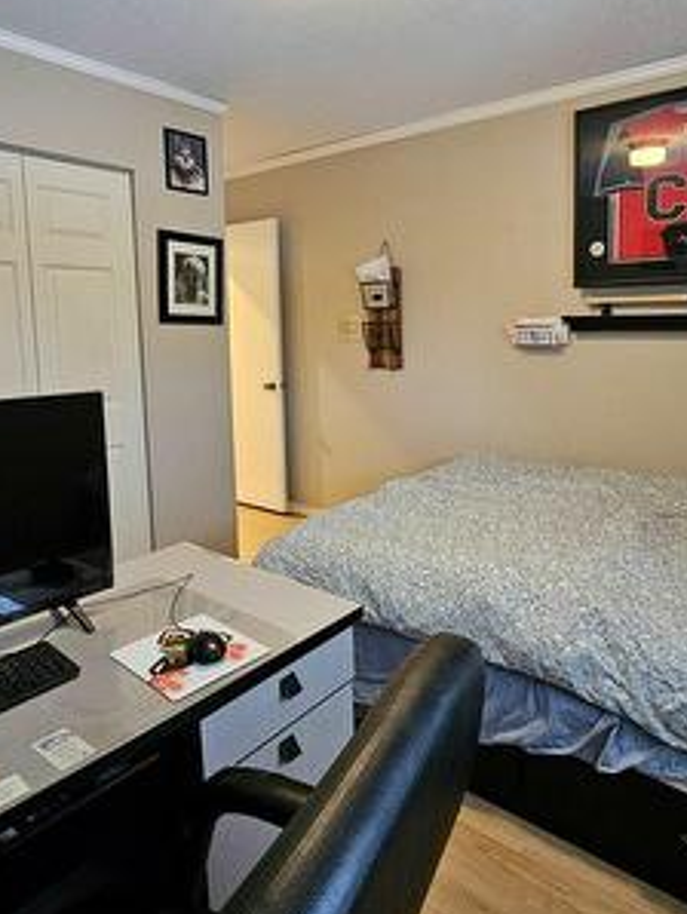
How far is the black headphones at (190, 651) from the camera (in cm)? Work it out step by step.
Edges: (158, 651), (231, 638)
True size ≈ 14.4 cm
Apparent size = √((231 − 158)² + (651 − 638)²) = 74 px
Focal length ≈ 610 px
Depth = focal length × true size / apparent size = 610 × 14.4 / 74 = 118.7 cm
